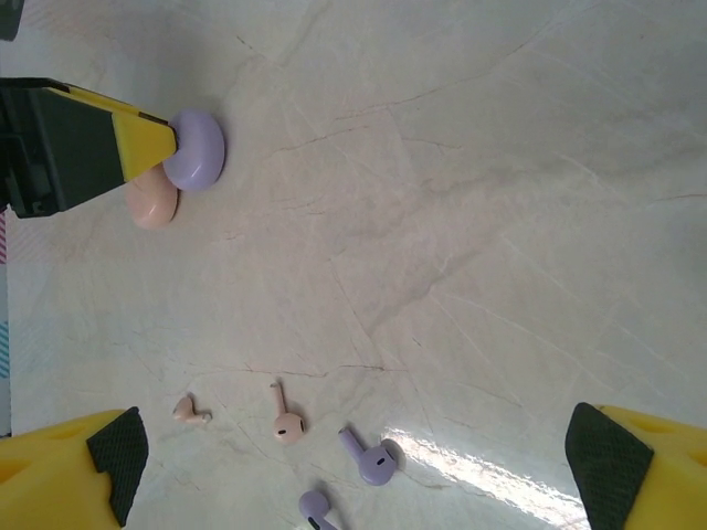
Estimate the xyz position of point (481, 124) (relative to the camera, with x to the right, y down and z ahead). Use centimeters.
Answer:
(5.0, -5.4, 16.3)

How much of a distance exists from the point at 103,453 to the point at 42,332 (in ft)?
1.737

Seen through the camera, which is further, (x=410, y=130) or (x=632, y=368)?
(x=410, y=130)

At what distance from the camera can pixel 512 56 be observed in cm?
15.5

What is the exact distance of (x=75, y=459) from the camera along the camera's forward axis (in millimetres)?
71

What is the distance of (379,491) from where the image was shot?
201 mm

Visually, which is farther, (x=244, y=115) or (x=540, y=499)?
(x=244, y=115)

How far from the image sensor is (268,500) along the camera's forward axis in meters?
0.253

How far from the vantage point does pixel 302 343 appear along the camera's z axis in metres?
0.229

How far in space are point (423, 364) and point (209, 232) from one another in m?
0.167

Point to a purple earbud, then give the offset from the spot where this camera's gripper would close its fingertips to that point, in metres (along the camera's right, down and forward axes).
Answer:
[370,462], offset (0.008, 0.052, 0.100)

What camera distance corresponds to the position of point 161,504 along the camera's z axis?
13.26 inches

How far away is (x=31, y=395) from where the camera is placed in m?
0.543

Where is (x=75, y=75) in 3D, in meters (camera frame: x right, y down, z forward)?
(-0.259, -0.182, 0.409)

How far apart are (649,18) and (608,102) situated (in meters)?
0.025

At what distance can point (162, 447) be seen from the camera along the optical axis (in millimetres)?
332

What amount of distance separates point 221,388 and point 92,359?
0.212 m
